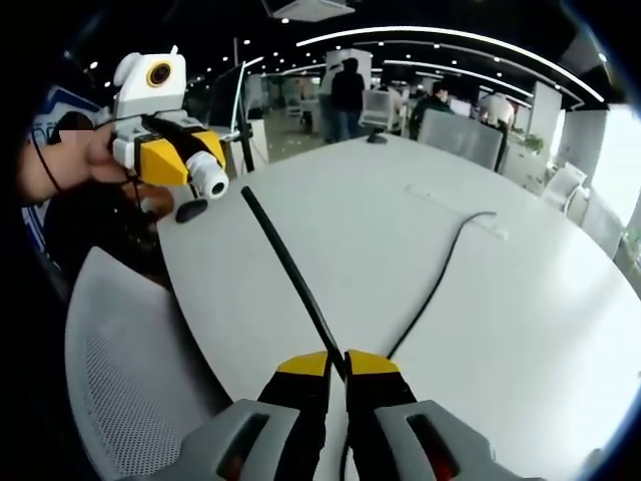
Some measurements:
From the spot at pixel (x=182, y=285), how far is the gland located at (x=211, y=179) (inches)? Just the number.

12.0

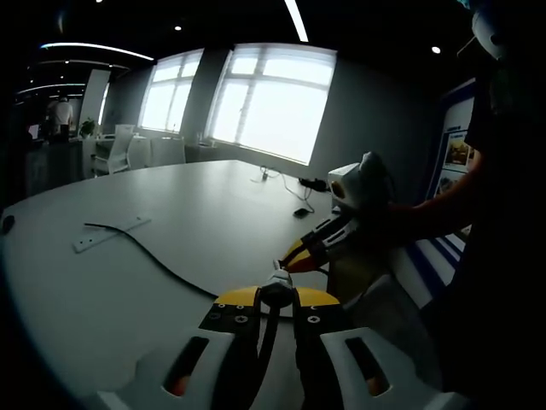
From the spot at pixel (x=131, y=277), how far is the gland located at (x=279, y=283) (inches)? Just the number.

14.6

